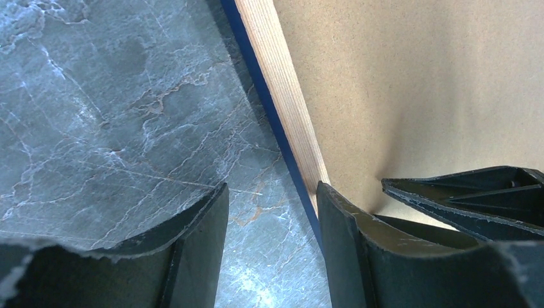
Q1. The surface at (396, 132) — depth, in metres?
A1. About 0.179 metres from the camera.

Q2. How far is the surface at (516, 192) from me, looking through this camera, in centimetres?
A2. It's 14.7 centimetres away.

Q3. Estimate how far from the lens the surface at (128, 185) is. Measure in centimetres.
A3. I'd estimate 13.0 centimetres.

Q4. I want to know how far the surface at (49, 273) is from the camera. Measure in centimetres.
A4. About 3.5 centimetres from the camera.

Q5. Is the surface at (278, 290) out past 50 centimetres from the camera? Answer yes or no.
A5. no

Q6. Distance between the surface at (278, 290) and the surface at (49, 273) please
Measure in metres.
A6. They're about 0.190 metres apart.

